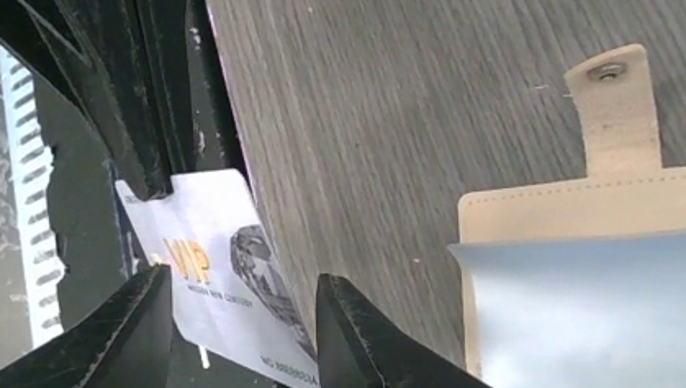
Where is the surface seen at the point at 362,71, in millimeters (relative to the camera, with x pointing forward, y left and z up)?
(281, -7, 48)

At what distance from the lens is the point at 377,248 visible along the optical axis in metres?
0.266

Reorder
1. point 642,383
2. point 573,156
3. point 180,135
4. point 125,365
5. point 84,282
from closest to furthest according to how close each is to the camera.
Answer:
point 125,365, point 180,135, point 642,383, point 573,156, point 84,282

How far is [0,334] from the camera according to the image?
0.334 meters

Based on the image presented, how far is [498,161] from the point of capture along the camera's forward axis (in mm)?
254

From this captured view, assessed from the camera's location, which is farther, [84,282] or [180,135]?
[84,282]

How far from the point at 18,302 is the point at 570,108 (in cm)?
26.3

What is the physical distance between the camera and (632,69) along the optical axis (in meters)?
0.240

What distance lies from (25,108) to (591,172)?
276 mm

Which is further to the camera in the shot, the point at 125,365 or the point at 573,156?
the point at 573,156

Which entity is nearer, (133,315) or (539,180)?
(133,315)

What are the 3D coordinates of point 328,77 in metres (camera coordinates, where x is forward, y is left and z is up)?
(0.288, 0.007, 0.047)

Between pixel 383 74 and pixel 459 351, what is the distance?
10.7 centimetres

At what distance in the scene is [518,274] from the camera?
0.234m

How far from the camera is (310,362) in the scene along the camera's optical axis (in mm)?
144

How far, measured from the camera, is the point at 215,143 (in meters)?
0.304

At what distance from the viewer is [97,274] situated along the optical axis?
1.031 feet

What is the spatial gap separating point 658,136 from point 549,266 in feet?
0.173

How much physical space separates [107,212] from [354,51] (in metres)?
0.135

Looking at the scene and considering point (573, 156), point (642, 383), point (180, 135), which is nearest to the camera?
point (180, 135)

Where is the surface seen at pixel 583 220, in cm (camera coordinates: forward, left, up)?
(23.6, -7.5, -0.8)

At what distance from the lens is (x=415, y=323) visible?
0.254 meters
